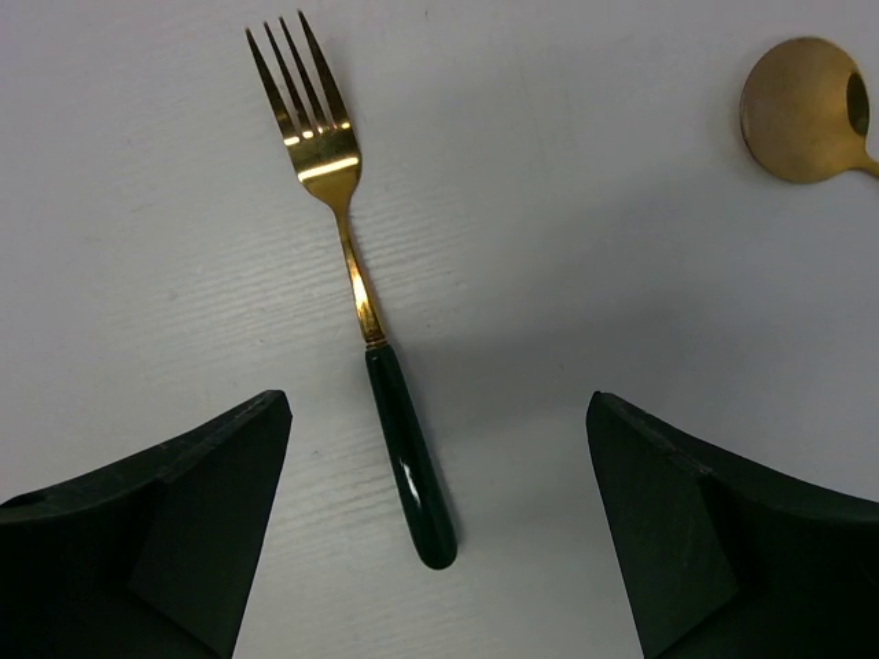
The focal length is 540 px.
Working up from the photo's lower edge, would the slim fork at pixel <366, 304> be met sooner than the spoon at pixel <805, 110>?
yes
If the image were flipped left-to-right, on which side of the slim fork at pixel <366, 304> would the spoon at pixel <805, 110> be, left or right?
left
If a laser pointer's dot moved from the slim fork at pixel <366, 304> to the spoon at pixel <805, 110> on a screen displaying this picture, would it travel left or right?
right
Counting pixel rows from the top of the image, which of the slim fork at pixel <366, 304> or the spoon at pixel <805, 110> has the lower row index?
the spoon
